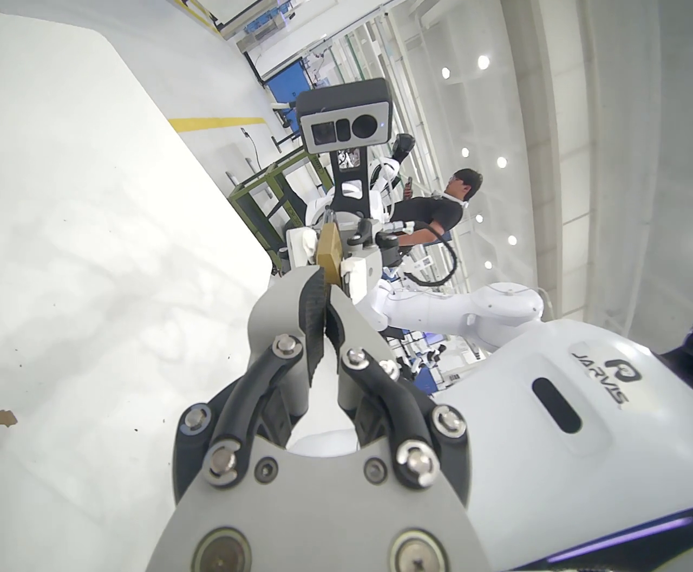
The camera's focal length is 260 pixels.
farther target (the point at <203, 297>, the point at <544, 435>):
The point at <203, 297>.
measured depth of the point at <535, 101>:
132.0 in.
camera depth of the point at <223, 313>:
17.9 in.
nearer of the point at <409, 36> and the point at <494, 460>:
The point at <494, 460>.
